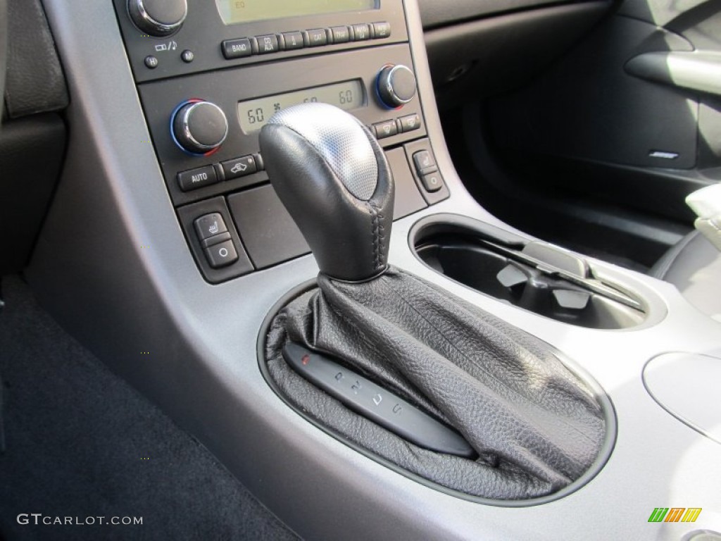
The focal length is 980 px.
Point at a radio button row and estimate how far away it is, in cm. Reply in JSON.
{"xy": [303, 39], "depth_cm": 62.1}
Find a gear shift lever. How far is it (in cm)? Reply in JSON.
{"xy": [413, 331], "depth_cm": 52.9}
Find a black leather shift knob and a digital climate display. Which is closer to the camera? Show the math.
Black leather shift knob: pixel (332, 187), depth ~ 49.9 cm
Digital climate display: pixel (284, 101), depth ~ 62.3 cm
Compare the depths: 49.9 < 62.3
Answer: black leather shift knob
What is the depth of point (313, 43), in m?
0.627
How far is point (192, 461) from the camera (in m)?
0.660
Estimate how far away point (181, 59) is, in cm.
57.4
